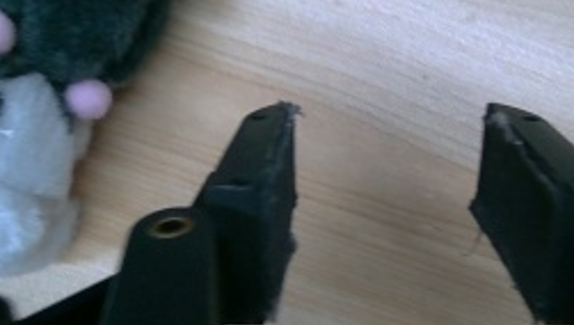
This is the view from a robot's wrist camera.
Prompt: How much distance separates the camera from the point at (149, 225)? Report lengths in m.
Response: 0.075 metres.

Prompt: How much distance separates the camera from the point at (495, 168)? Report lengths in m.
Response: 0.092 metres.

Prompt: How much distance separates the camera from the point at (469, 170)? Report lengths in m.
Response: 0.129 metres.

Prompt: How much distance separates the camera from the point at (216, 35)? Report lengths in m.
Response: 0.140 metres.

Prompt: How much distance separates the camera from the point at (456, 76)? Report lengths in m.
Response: 0.132 metres.

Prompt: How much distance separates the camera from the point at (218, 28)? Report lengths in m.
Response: 0.140 metres.

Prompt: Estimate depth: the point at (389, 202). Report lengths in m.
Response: 0.131 metres.

